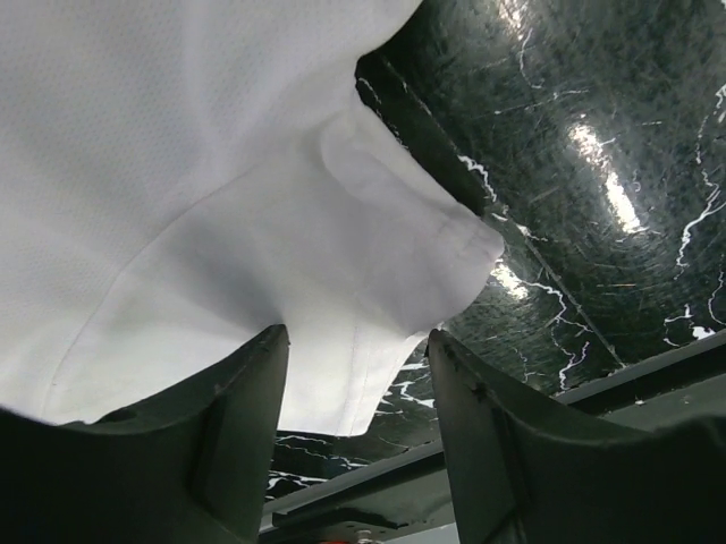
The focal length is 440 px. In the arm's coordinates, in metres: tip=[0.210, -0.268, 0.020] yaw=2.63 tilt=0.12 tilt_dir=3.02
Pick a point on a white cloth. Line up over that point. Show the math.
White cloth: pixel (208, 192)
Where the gripper would land: (358, 330)
Gap right in the picture ≈ -0.036 m
Gap up in the picture ≈ 0.058 m
Picture right, in the arm's axes = (cos(yaw), sin(yaw)) = (cos(2.63), sin(2.63)) = (-0.872, 0.490)
Picture up, in the arm's axes = (-sin(yaw), cos(yaw)) = (-0.490, -0.872)
Move = gap right × picture right + gap up × picture up = -0.036 × (-0.872, 0.490) + 0.058 × (-0.490, -0.872) = (0.003, -0.068) m
Goal = tip + move = (0.210, -0.268) + (0.003, -0.068) = (0.213, -0.336) m
Distance to move = √(0.003² + (-0.068)²) = 0.068 m
Lined up before the move (within 0.02 m)? 0.068 ≥ 0.02, so no
